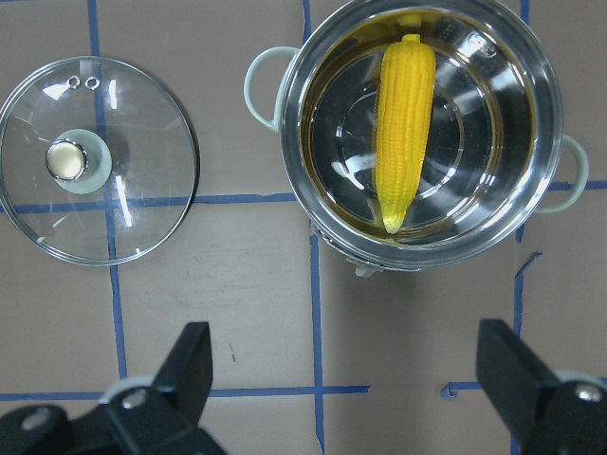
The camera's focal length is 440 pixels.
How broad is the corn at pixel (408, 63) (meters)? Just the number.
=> 0.048
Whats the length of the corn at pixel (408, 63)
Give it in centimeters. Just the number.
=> 18.4
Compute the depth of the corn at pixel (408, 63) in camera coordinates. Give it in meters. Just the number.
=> 0.402
